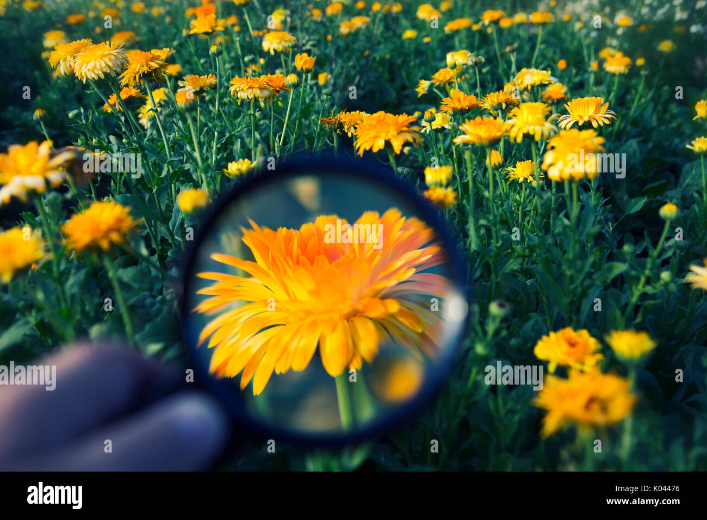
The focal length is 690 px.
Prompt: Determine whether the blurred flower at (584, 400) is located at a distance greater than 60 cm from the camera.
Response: no

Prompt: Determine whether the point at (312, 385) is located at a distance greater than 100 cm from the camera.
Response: no

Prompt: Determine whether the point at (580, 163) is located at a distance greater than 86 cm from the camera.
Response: no

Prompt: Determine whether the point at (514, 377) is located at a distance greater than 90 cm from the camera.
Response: no

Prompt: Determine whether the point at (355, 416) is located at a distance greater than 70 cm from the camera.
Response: no

